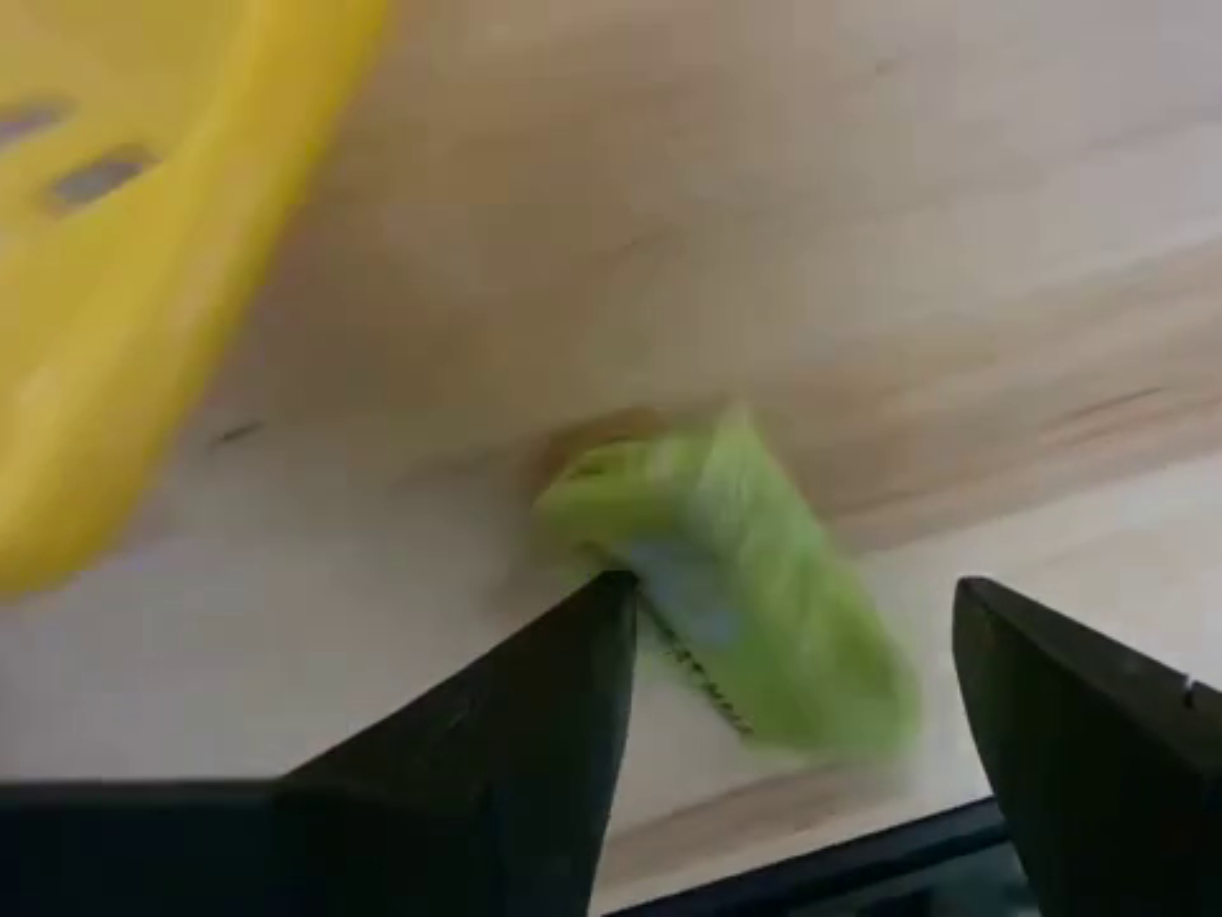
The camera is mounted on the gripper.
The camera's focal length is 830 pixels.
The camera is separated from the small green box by 11 centimeters.
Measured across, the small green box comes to 3 centimeters.
